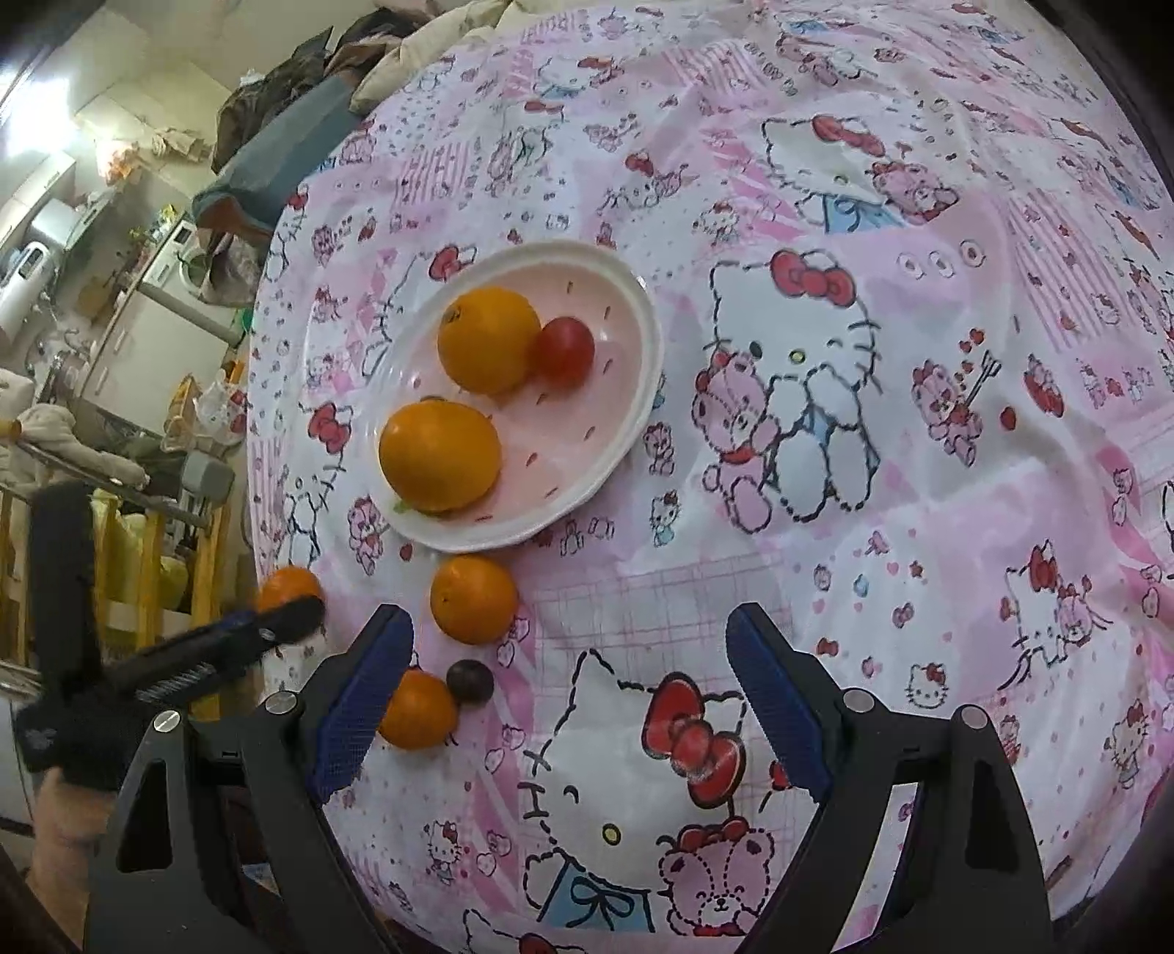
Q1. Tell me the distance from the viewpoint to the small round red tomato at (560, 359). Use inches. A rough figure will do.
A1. 9 in

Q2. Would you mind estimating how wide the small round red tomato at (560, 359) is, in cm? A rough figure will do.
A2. 3 cm

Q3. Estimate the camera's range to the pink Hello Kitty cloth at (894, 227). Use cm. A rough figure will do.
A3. 17 cm

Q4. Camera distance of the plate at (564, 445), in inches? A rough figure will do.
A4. 9 in

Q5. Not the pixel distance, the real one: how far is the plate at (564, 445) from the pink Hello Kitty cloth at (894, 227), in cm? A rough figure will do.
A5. 23 cm

